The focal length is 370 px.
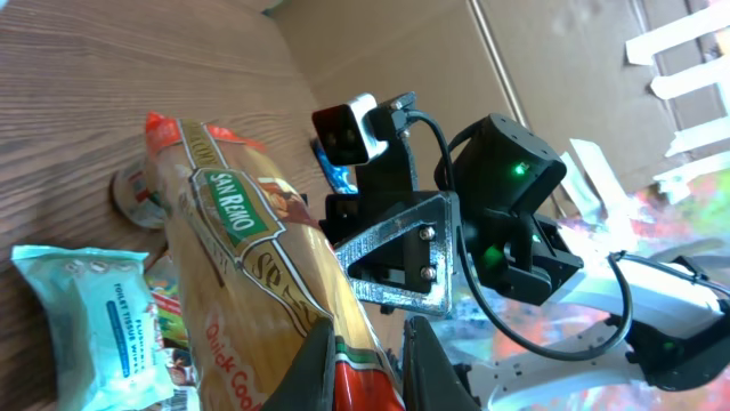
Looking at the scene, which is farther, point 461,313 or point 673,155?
point 461,313

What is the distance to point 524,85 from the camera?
2.956 ft

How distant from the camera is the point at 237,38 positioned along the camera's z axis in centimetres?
70.5

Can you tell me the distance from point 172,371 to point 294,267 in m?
0.239

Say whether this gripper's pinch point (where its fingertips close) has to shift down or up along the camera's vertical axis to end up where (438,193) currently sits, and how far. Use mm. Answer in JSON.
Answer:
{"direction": "up", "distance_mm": 40}

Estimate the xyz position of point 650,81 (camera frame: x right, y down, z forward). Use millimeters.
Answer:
(666, -292, 859)

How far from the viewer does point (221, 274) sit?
0.124m

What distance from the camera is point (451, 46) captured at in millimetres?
906

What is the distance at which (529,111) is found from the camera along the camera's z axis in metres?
0.913

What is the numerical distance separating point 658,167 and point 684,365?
0.701 meters

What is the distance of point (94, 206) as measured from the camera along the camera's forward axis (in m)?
0.307

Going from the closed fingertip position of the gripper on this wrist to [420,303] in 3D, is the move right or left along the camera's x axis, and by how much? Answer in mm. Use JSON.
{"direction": "right", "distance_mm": 28}

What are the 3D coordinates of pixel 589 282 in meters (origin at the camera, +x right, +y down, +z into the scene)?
(0.199, 0.068, 0.328)

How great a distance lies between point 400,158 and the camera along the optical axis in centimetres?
24.0

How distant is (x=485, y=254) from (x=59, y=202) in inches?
13.38

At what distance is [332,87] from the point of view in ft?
3.219

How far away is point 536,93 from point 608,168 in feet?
0.860

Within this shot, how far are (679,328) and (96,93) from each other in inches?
24.67

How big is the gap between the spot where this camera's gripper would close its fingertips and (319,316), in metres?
0.013

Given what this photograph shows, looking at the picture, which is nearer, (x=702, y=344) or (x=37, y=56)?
(x=37, y=56)

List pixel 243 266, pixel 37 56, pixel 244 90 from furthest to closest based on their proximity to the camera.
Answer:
pixel 244 90 > pixel 37 56 > pixel 243 266

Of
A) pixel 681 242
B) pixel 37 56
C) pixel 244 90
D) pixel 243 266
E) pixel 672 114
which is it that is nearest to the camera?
pixel 243 266

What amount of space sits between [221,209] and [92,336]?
0.512ft

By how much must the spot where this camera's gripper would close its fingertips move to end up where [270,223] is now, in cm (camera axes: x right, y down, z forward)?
(-3.4, -2.8, 4.0)

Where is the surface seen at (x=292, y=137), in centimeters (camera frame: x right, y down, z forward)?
(-14.7, -13.7, 74.1)

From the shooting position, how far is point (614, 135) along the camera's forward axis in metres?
0.897

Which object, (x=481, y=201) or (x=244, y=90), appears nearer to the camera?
(x=481, y=201)
